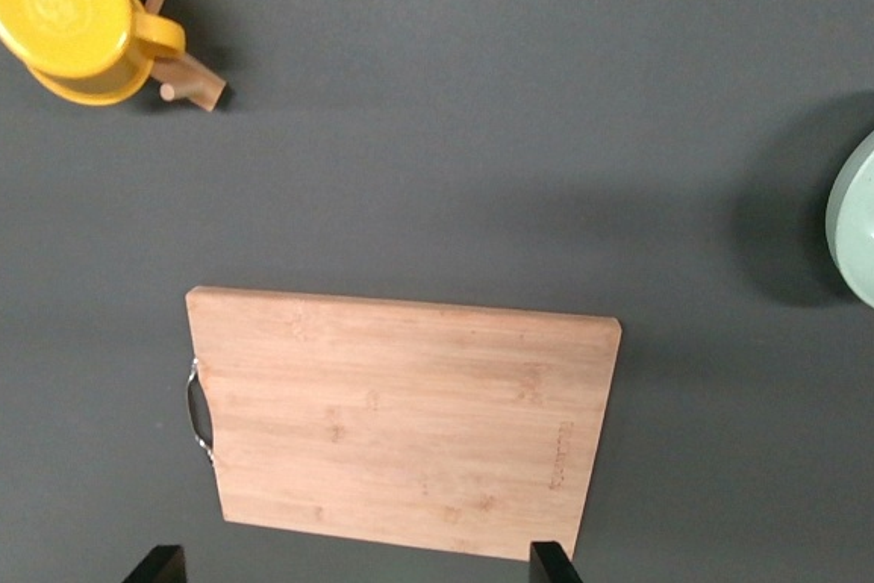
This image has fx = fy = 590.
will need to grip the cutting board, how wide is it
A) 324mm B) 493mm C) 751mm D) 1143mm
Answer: A) 324mm
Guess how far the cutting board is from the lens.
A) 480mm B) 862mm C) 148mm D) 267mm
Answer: A) 480mm
